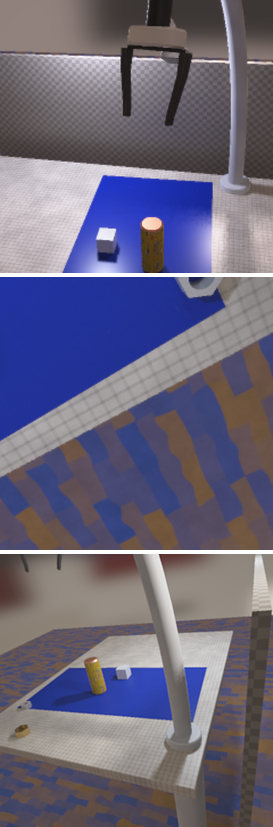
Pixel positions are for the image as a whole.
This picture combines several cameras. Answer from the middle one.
Give the range difference of point <87, 446> relative to the nut at pixel <207, 280>.
Roughly 1.23 metres
Checking: how far is point <180, 477> from my camera right now?
Roughly 1.93 metres
Between the nut at pixel <207, 280> and point <87, 446>, what's the distance?
Roughly 1.25 metres
Is point <92, 529> out past 0.9 metres from the camera? Reply YES or NO.
YES
